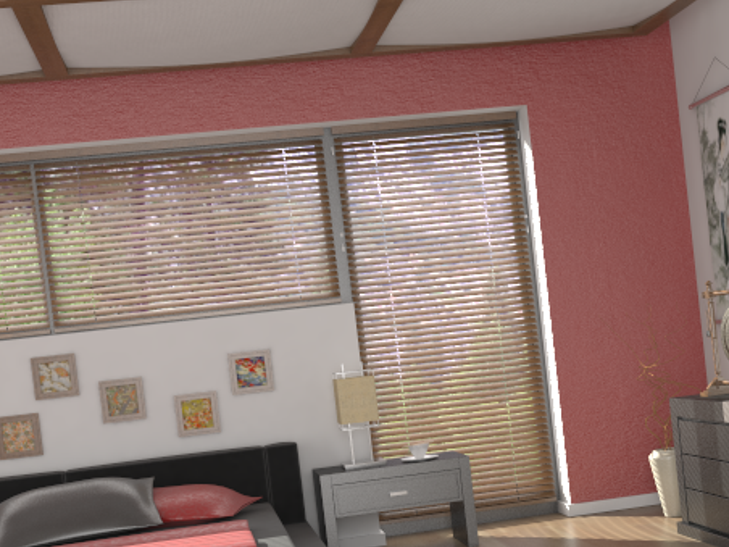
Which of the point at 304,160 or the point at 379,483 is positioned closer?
the point at 379,483

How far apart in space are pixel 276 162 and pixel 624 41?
6.18ft

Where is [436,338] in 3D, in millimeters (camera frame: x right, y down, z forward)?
(369, 332, 7335)

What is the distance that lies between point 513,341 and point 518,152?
0.98 m

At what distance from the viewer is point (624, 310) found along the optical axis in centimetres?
728

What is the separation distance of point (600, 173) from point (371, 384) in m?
1.68

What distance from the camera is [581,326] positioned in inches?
285

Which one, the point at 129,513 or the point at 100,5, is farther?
the point at 129,513

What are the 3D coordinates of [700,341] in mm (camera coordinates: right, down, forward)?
(1743, 348, 7322)

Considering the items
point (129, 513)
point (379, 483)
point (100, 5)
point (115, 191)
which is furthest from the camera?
point (115, 191)

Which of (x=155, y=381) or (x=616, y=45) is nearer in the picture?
(x=155, y=381)

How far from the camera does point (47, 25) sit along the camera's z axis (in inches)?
226

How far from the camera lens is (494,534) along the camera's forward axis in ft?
22.5

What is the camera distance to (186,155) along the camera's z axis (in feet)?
23.9

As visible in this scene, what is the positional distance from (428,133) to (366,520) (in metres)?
2.00

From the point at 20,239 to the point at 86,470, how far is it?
124 cm

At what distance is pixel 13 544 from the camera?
591cm

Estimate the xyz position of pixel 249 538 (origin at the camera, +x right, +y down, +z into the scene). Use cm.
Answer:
(-41, 94, 509)

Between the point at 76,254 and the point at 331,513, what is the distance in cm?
187

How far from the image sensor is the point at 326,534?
21.3 ft

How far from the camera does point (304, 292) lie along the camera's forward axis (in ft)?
23.8

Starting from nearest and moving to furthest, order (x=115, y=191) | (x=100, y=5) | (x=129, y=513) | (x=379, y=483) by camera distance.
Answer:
(x=100, y=5) → (x=129, y=513) → (x=379, y=483) → (x=115, y=191)

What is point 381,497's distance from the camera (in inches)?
257
